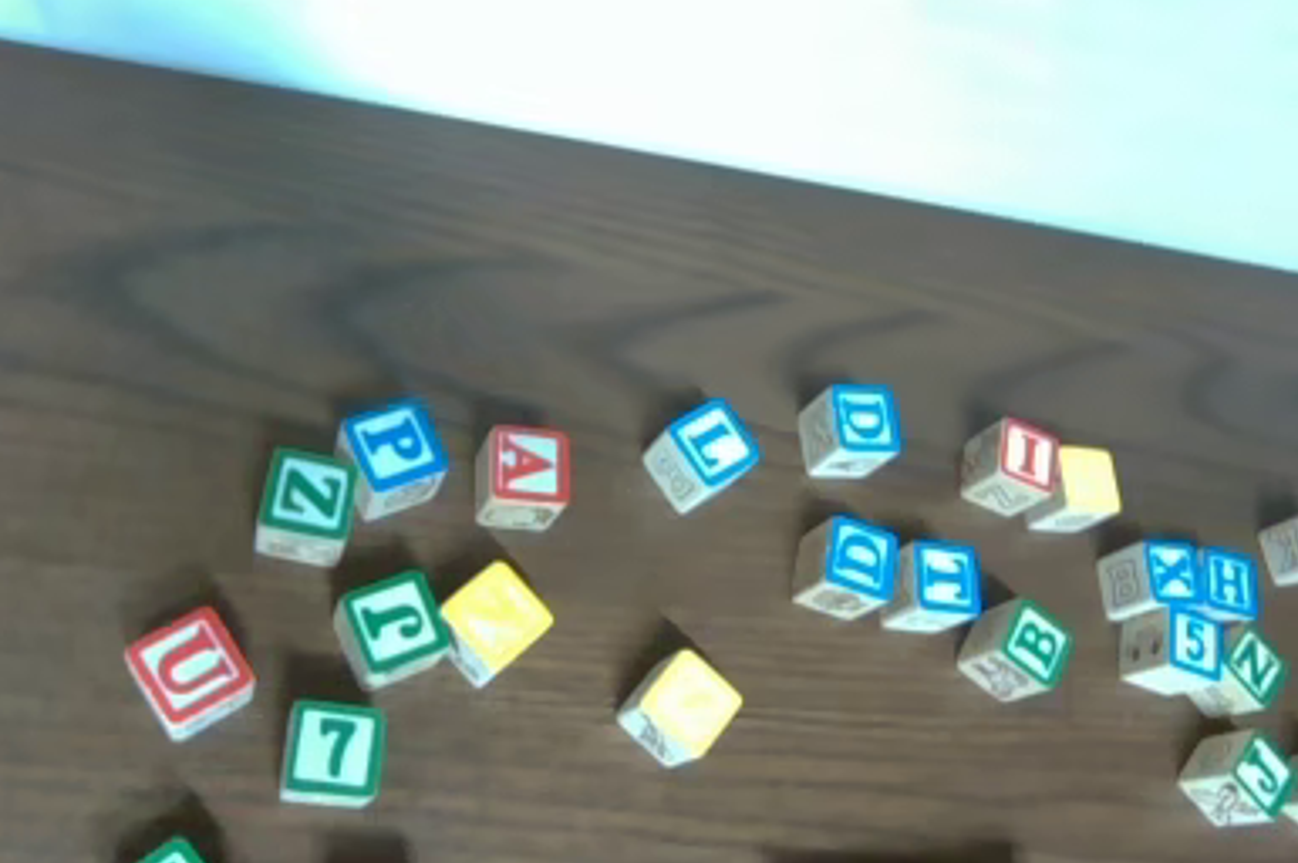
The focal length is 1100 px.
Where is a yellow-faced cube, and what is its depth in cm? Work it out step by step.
Pixel: (493, 615)
Edges: (451, 655), (527, 588)
Apparent size = √((527 - 451)² + (655 - 588)²) = 101 px
Real size ≈ 3.6 cm
Depth = focal length · real size / apparent size = 1100 · 3.6 / 101 = 39.2 cm
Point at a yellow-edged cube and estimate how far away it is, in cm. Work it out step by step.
Pixel: (1080, 507)
Edges: (1072, 446), (1072, 530)
Apparent size = 530 - 446 = 84 px
Real size ≈ 3.8 cm
Depth = focal length · real size / apparent size = 1100 · 3.8 / 84 = 49.8 cm
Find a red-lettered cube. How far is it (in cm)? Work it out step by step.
Pixel: (187, 665)
Edges: (166, 628), (218, 719)
Apparent size = √((218 - 166)² + (719 - 628)²) = 105 px
Real size ≈ 3.4 cm
Depth = focal length · real size / apparent size = 1100 · 3.4 / 105 = 35.6 cm
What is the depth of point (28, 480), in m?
0.378
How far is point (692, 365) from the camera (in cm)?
48.0
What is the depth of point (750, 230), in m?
0.512
